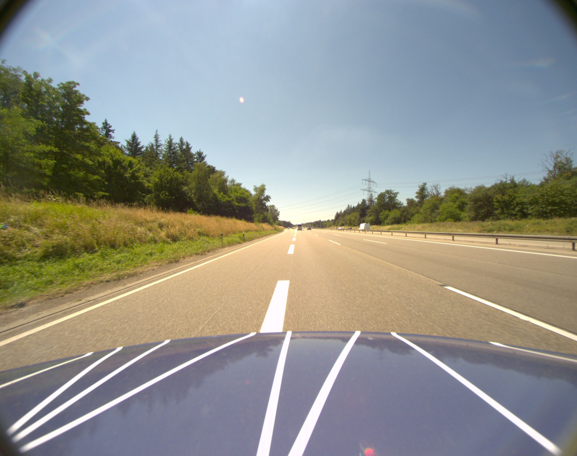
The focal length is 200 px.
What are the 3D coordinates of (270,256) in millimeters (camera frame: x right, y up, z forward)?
(-1103, -1493, 11483)

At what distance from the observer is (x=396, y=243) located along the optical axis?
16462 mm

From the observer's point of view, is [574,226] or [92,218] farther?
[574,226]

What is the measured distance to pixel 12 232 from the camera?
6.23m

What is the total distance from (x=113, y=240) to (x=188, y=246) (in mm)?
4458

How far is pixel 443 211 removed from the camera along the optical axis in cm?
7574

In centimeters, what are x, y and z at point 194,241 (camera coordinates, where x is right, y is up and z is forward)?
(-681, -83, 1446)

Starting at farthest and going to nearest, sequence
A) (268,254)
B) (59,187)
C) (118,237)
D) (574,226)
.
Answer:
(574,226) → (59,187) → (268,254) → (118,237)

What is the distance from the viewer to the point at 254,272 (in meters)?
7.58

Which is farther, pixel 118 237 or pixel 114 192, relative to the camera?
pixel 114 192

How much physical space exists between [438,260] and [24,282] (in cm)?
1343

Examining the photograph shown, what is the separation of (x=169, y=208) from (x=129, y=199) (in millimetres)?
7785

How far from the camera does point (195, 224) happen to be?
17.4m

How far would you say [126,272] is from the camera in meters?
7.05

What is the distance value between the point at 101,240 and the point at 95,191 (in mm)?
20298

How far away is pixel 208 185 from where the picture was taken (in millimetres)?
42922

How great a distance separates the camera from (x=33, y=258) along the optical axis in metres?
5.92

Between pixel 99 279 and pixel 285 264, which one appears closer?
pixel 99 279

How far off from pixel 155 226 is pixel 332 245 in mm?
12220

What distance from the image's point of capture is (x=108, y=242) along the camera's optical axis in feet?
27.0

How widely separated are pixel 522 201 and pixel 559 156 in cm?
4419

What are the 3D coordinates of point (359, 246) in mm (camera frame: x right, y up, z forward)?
(5168, -1200, 15050)

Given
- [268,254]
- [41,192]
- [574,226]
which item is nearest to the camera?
[268,254]
